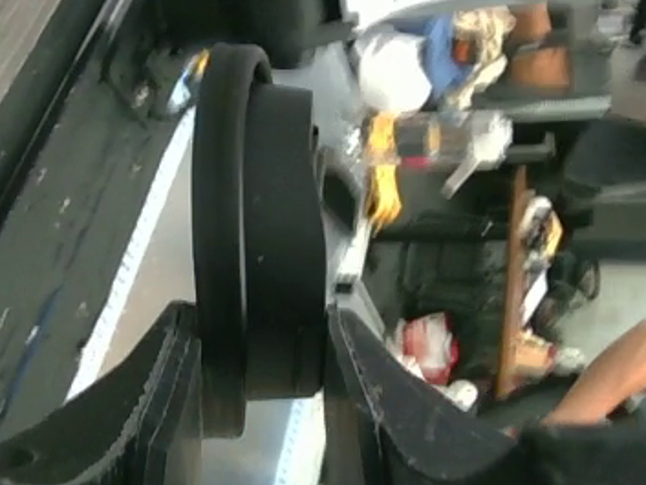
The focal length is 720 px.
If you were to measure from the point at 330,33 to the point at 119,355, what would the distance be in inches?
10.93

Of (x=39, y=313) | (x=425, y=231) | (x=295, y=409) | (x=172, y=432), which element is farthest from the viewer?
(x=425, y=231)

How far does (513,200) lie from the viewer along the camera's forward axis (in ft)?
11.662

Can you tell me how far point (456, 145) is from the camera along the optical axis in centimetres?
97.4

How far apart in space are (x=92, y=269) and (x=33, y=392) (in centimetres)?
9.2

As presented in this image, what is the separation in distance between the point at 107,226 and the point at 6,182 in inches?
3.39

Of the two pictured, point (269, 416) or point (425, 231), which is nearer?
point (269, 416)

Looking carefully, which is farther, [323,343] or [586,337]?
[586,337]

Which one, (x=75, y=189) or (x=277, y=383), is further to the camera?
(x=75, y=189)

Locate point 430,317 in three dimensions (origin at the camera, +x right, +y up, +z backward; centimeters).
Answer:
(60.8, -42.6, -415.2)

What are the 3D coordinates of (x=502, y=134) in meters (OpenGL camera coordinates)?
(0.241, 0.146, -0.985)

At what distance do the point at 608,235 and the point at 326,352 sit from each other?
4549 mm

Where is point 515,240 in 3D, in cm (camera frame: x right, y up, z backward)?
(85.3, 0.9, -326.7)

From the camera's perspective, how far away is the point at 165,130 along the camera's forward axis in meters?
0.569

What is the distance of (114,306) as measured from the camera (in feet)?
1.667

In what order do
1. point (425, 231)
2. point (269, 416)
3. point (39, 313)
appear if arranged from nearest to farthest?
point (39, 313) < point (269, 416) < point (425, 231)

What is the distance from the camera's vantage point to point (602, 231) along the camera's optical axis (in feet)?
14.307

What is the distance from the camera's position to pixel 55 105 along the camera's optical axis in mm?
462

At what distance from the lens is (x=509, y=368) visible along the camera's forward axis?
2820 mm

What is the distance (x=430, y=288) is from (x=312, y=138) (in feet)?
13.479

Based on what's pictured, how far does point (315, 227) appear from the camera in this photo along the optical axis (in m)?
0.133

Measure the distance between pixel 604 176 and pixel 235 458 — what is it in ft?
1.742

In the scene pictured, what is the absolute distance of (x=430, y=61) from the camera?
108.2 centimetres
